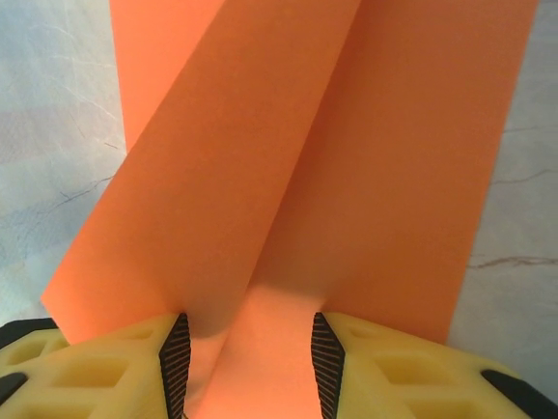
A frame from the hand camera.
[request] Could you estimate how far the creased paper located at <326, 149> is from the fingertips of the gripper? Measure in cm. Use a full sentence.
[reply] The creased paper located at <326, 149> is located 4.9 cm from the end effector's fingertips.
